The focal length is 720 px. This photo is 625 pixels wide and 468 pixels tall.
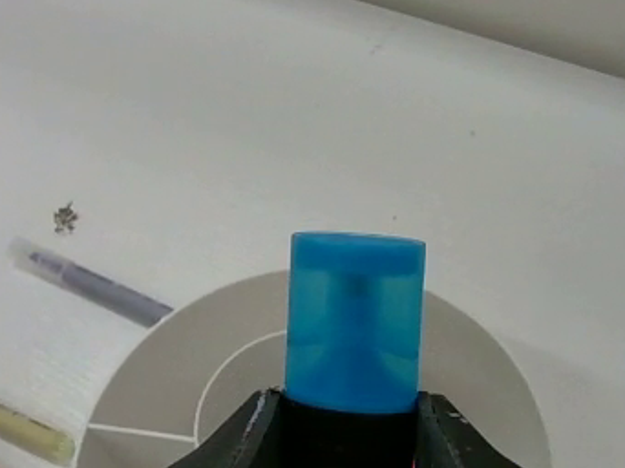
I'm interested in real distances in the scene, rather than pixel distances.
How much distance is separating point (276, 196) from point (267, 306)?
0.532 ft

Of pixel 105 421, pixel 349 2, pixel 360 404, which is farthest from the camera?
pixel 349 2

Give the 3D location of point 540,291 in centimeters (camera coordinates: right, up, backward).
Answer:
(11.6, -2.9, -36.1)

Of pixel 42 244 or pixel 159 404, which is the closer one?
pixel 159 404

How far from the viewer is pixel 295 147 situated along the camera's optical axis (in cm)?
44.3

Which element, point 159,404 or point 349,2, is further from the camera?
point 349,2

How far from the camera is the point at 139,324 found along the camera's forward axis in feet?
1.200

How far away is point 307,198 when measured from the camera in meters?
0.415

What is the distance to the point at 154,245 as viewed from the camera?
1.312 feet

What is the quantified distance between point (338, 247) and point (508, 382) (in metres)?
0.124

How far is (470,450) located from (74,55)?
1.575ft

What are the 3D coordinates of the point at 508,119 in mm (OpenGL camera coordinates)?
(121, 69, -445)

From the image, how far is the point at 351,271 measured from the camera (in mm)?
132

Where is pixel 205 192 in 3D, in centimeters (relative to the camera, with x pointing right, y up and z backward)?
(-6.1, 2.3, -42.2)

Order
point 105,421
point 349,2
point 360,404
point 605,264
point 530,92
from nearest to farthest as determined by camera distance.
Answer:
point 360,404 → point 105,421 → point 605,264 → point 530,92 → point 349,2

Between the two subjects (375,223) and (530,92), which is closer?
(375,223)

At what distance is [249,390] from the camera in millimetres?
213

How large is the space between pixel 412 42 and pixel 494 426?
1.076 ft

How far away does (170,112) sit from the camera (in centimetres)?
47.1

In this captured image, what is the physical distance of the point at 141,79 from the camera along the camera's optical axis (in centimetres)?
49.5

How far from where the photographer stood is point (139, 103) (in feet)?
1.573

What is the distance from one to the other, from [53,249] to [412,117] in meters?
0.224

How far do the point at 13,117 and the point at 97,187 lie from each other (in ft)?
0.305
